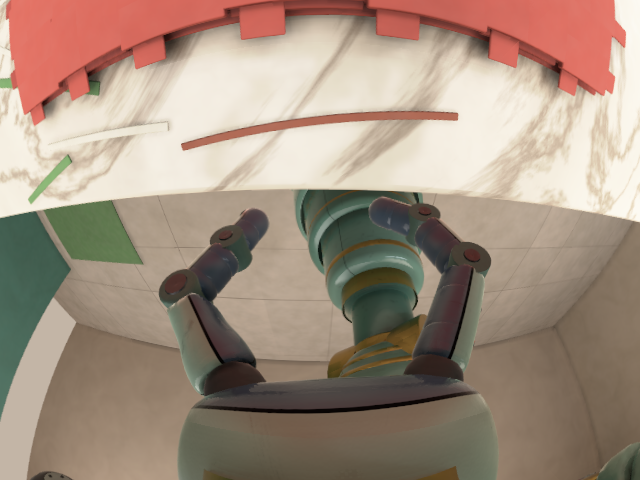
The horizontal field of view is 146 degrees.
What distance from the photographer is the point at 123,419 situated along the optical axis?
149.5 cm

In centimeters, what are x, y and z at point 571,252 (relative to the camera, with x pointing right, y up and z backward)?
(210.4, -10.5, -135.3)

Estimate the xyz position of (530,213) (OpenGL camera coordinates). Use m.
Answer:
(1.253, 0.158, -1.126)

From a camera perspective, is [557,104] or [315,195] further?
[315,195]

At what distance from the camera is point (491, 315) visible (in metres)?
1.841

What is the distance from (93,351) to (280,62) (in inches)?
142.47

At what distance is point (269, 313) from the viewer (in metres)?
1.688

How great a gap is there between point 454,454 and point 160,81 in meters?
0.272

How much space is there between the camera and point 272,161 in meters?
0.222

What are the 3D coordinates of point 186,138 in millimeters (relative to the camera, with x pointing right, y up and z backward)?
(-126, 96, -201)

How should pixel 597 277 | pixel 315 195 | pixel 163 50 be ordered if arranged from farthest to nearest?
pixel 597 277, pixel 315 195, pixel 163 50

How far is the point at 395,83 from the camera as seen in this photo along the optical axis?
0.571ft

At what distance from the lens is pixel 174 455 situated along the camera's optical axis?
4.494 ft

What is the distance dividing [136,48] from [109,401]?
3.144m

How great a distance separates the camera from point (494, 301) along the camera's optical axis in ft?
5.552

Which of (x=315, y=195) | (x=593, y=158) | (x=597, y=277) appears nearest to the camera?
(x=593, y=158)

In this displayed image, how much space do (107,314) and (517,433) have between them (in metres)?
4.378

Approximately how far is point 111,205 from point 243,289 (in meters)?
0.968

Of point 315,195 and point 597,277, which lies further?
point 597,277

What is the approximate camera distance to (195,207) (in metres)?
1.116

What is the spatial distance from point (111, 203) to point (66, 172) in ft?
3.927

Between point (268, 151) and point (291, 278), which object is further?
point (291, 278)

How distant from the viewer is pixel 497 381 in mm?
1897
